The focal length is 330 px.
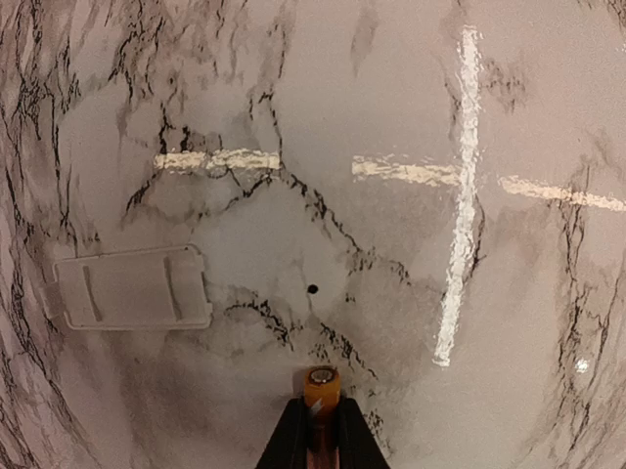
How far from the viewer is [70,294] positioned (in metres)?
0.088

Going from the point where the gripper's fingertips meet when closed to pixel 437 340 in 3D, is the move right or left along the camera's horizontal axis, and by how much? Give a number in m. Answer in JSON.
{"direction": "right", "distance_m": 0.034}

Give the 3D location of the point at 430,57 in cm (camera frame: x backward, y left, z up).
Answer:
(-7.5, -3.0, 4.9)

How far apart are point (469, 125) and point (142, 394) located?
0.132 metres

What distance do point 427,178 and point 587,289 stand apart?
7.3 centimetres

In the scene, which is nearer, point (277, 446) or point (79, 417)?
point (277, 446)

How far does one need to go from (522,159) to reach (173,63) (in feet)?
0.332

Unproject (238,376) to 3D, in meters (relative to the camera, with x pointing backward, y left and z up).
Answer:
(-0.092, 0.024, -0.041)

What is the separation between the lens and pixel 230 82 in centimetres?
7.7

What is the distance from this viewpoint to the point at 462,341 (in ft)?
0.296

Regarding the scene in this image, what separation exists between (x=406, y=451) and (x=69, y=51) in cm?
17.8

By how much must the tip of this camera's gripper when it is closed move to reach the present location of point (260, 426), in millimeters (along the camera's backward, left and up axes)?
(-3, 20, -8)

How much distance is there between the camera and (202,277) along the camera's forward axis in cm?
8.6

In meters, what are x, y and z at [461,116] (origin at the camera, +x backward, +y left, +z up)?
(-0.078, -0.038, 0.033)

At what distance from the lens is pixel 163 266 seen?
8.5 centimetres

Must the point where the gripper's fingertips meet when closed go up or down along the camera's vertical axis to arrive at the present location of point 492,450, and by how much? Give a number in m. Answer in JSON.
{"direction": "down", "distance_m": 0.030}

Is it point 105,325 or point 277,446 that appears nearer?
point 277,446

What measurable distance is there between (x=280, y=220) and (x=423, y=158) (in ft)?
0.131

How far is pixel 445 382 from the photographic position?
9.3 cm

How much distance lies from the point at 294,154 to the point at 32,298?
10.8cm

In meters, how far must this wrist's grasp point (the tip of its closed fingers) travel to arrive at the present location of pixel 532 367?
0.074

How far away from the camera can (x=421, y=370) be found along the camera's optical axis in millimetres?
92

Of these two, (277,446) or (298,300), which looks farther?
(298,300)

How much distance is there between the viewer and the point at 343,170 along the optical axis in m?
0.081

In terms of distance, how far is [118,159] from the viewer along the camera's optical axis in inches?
3.15
